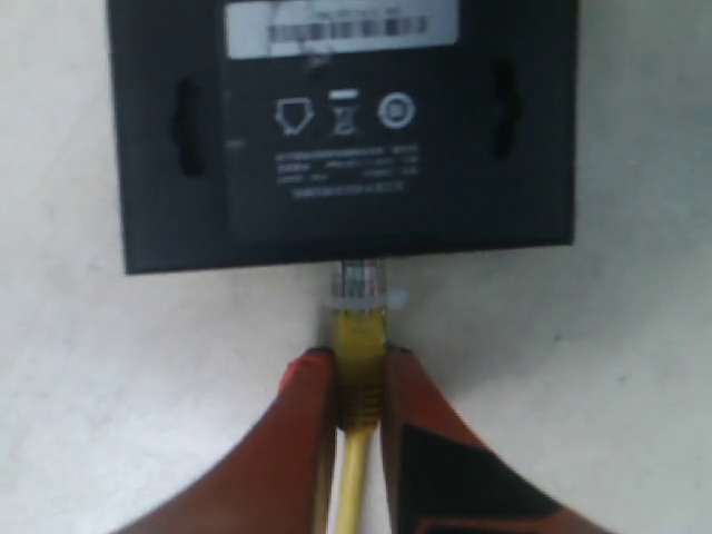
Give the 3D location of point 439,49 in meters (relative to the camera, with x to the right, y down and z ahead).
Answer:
(0.015, -0.033, 0.094)

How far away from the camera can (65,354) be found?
13.3 centimetres

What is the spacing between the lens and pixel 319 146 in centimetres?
9.5

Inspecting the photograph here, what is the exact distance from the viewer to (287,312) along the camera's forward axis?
0.13m

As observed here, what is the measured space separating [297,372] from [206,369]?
1.52 inches

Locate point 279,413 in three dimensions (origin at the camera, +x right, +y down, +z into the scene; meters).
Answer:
(-0.012, 0.027, 0.088)

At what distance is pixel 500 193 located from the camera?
0.10 meters

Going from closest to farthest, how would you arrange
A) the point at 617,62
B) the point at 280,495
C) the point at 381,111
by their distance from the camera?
the point at 280,495, the point at 381,111, the point at 617,62

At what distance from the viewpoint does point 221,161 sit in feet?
0.31

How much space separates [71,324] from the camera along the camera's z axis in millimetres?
132

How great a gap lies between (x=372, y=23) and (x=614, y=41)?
6.1 cm

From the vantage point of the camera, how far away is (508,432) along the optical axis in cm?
13.3

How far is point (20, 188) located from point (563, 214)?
0.389ft

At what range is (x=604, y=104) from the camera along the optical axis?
0.12 metres

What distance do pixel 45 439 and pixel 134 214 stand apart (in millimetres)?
75

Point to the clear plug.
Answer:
(358, 284)

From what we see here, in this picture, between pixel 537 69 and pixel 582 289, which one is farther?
pixel 582 289
